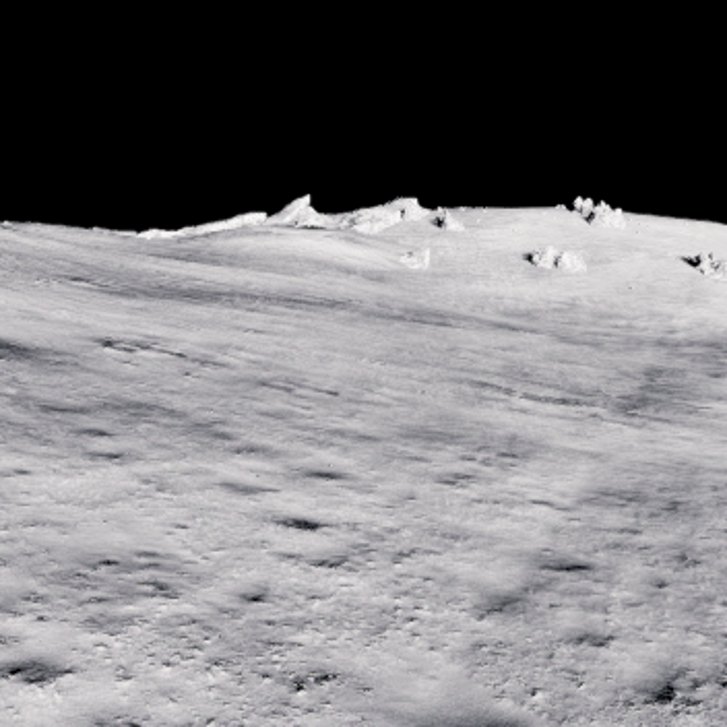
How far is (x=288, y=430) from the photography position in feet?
44.8

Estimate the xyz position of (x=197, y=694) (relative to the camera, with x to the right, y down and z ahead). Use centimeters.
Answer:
(-141, 289, 629)

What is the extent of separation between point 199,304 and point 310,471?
53.8 ft

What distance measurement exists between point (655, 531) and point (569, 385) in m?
13.6

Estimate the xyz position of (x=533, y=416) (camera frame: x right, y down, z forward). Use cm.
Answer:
(497, 149, 1879)

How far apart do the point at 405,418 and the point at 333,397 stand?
74.6 inches

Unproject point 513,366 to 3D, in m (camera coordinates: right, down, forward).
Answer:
(6.21, 0.09, 26.59)

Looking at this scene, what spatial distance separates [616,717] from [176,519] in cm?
585

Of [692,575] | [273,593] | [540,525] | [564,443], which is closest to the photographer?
[273,593]

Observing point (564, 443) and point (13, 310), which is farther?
point (13, 310)

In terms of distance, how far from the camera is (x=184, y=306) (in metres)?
25.4

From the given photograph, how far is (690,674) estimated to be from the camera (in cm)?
747

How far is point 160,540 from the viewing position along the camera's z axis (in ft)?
28.8

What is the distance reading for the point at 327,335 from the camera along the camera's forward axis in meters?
25.0

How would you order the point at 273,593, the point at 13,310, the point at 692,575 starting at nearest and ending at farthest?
the point at 273,593 < the point at 692,575 < the point at 13,310

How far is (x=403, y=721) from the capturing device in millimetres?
6332

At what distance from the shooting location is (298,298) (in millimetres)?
35678

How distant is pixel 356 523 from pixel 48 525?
401 cm

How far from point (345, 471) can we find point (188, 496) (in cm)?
298

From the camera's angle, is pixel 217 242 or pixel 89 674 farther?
pixel 217 242

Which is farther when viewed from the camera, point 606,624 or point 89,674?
point 606,624

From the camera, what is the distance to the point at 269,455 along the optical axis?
480 inches

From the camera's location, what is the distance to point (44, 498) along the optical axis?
9277 millimetres
